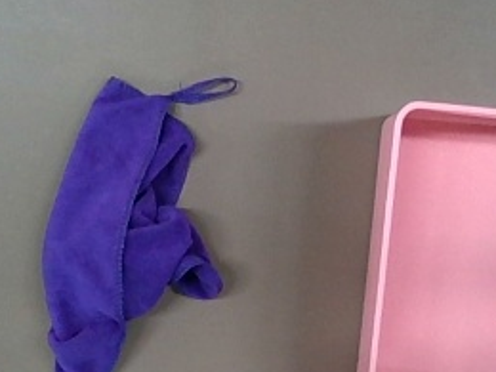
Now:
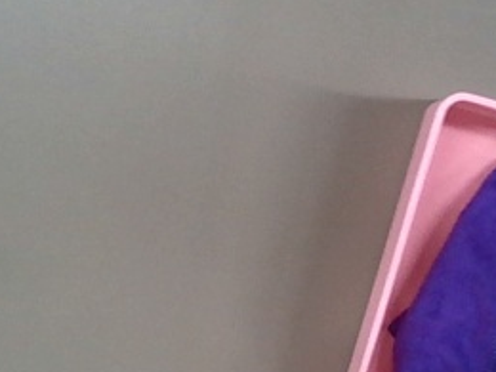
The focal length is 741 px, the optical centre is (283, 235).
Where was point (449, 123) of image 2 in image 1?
[406, 133]
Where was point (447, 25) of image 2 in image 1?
[387, 44]
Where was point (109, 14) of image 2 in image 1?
[69, 87]
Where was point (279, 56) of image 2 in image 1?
[236, 99]
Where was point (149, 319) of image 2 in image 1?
out of view
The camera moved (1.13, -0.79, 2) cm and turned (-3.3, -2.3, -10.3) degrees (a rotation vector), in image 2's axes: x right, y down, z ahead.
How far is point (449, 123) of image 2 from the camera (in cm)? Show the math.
Match in image 1: (406, 133)
Lens distortion: small
Corrected for the turn = (406, 133) rotated by (3.3, 2.3, 10.3) degrees = (458, 115)
Shift in x = 458 − 449 = 9 px, too small to triangulate
Estimated depth ≈ 52.4 cm
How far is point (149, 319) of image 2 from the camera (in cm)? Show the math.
Match in image 1: out of view, so can't triangulate
Estimated depth ≈ 57.1 cm
